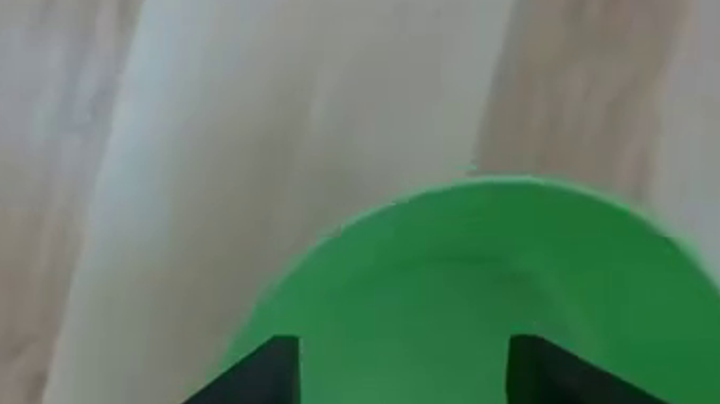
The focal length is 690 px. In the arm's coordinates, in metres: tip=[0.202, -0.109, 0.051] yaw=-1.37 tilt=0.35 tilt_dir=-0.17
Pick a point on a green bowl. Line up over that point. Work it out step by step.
Green bowl: pixel (502, 256)
Where the gripper would land: (356, 322)
Offset right in the picture: about 0.036 m
Offset up in the picture: about 0.016 m
Picture right, in the arm's axes = (cos(yaw), sin(yaw)) = (cos(-1.37), sin(-1.37)) = (0.199, -0.980)
Picture up, in the arm's axes = (-sin(yaw), cos(yaw)) = (0.980, 0.199)
Move = offset right * picture right + offset up * picture up = 0.036 * (0.199, -0.980) + 0.016 * (0.980, 0.199) = (0.023, -0.032) m
New position = tip + move = (0.202, -0.109) + (0.023, -0.032) = (0.225, -0.141) m
Distance to move = sqrt(0.023^2 + (-0.032)^2) = 0.039 m
Lined up before the move (within 0.02 m)? 0.039 >= 0.02, so no
